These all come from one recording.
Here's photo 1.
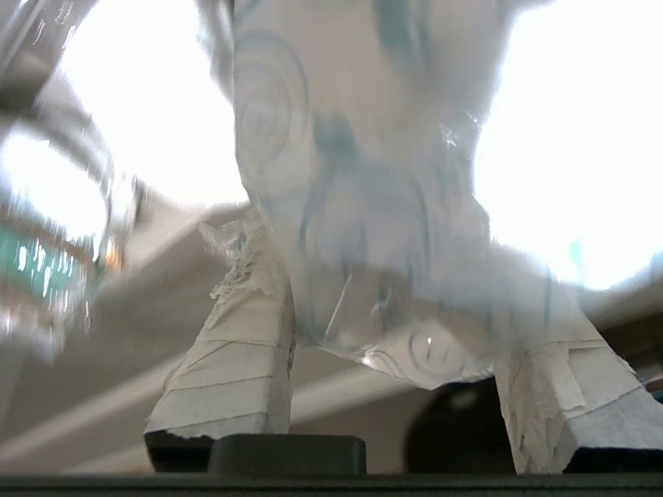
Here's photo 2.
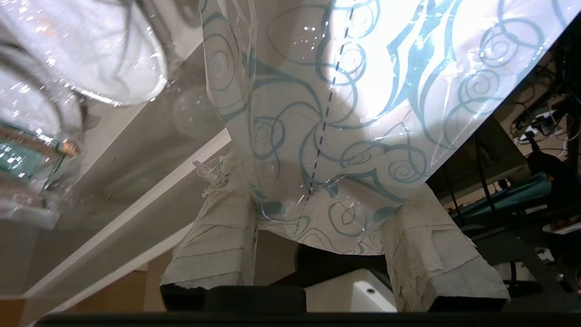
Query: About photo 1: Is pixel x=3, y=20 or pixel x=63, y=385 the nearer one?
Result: pixel x=3, y=20
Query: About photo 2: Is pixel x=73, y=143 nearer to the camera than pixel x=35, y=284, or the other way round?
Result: pixel x=73, y=143
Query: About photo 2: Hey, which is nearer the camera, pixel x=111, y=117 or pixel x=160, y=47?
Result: pixel x=160, y=47
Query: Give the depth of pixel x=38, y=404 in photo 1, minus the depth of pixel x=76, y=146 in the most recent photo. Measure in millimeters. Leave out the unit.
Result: 293
